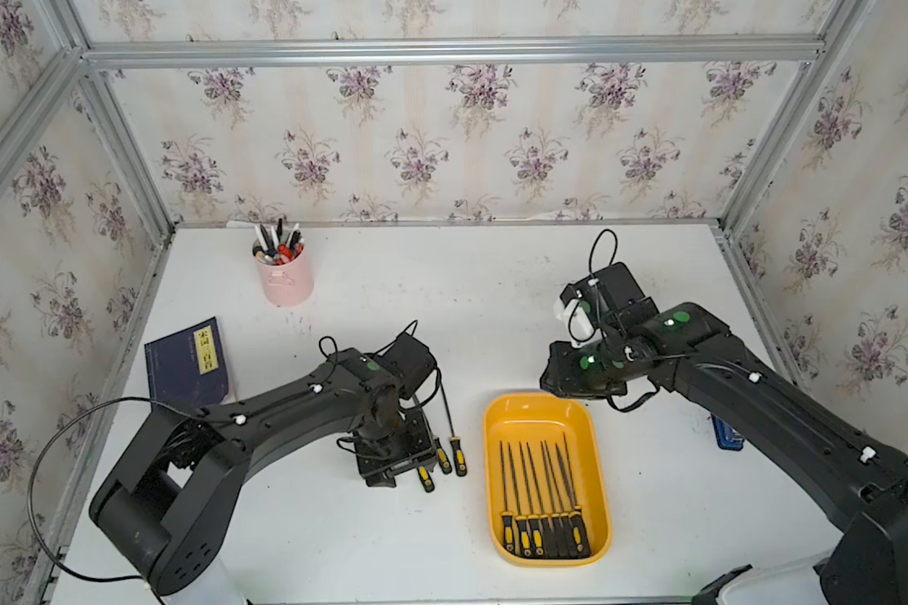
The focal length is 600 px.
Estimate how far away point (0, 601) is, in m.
0.798
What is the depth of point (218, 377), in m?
0.977
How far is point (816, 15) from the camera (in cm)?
94.7
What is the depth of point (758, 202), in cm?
119.8
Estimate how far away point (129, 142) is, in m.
1.080
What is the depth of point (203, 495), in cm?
44.8
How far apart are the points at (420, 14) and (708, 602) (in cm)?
89.4
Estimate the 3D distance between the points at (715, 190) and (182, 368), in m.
1.080
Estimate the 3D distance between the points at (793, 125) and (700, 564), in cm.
76.0
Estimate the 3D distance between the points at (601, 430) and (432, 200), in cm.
56.5
